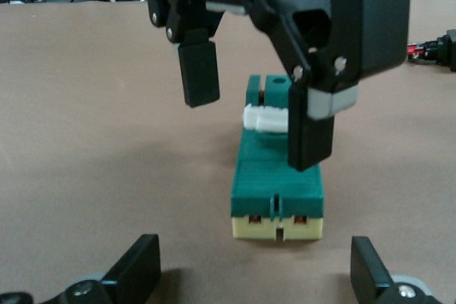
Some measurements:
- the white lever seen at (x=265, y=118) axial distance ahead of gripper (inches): 0.5
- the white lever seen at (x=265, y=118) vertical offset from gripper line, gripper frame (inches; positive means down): -2.7
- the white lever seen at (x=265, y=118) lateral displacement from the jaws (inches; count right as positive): +0.2
